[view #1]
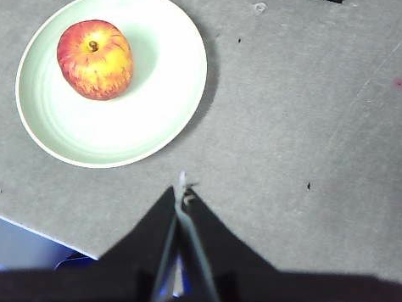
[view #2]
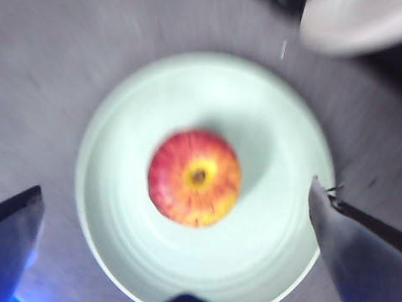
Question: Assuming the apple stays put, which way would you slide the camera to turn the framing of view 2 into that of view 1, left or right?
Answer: right

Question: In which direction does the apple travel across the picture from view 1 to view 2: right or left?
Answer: right

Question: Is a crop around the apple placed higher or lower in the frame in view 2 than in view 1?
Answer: lower

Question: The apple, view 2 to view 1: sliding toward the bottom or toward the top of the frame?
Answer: toward the top

